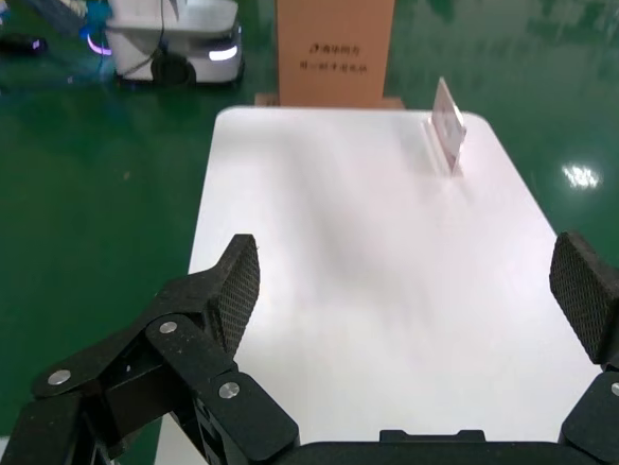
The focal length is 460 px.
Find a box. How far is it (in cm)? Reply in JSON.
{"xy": [333, 18], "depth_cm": 153.8}
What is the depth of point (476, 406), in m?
0.521
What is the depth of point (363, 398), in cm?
52.5
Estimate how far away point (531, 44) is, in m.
3.289
